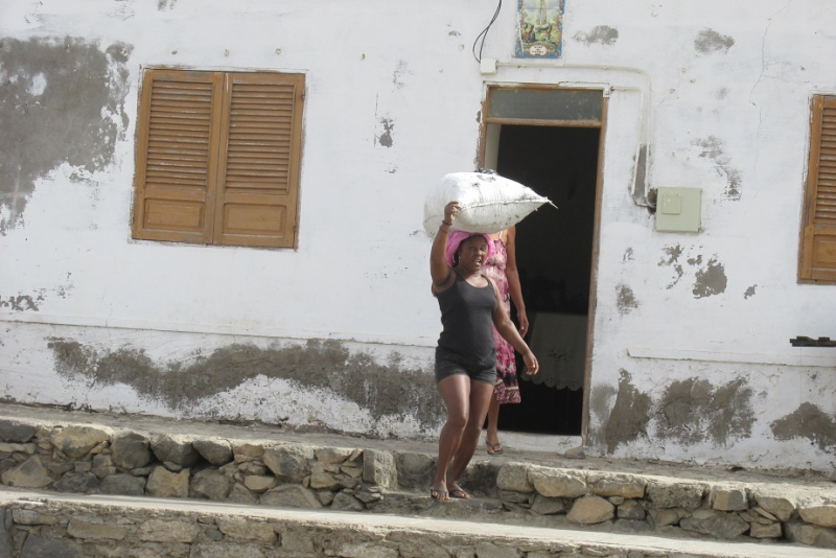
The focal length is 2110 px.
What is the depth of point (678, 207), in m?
13.75
